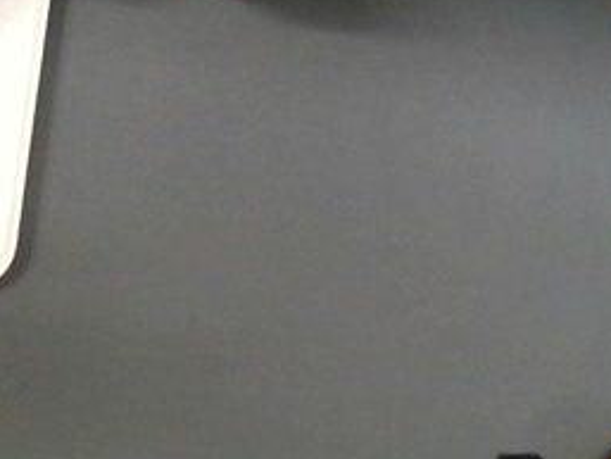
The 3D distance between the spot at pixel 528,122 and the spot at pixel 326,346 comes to 19.2 cm.
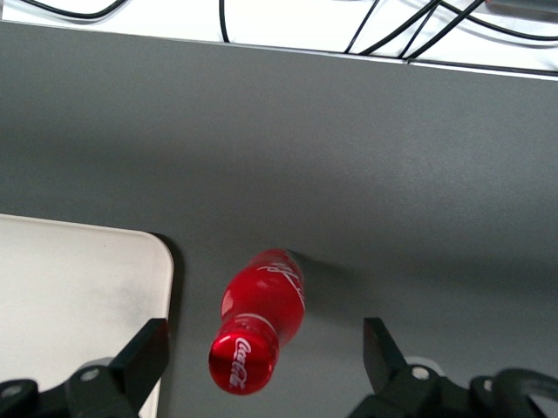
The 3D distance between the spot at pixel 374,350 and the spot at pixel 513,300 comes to 26.5 cm.
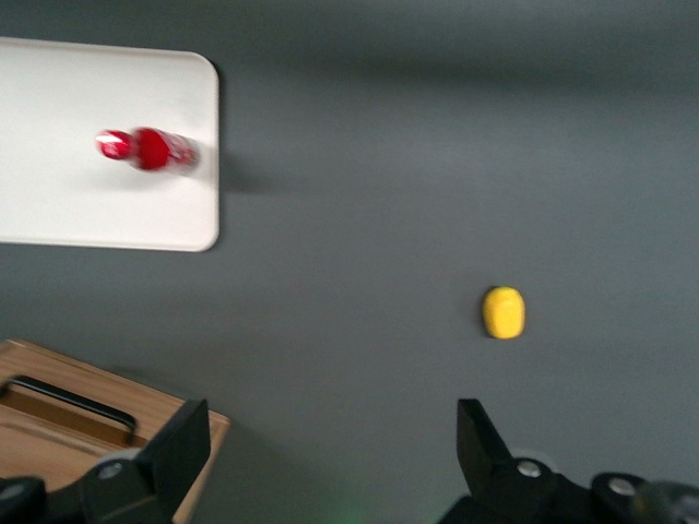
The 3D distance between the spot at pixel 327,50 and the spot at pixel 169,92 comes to 22.0 cm.
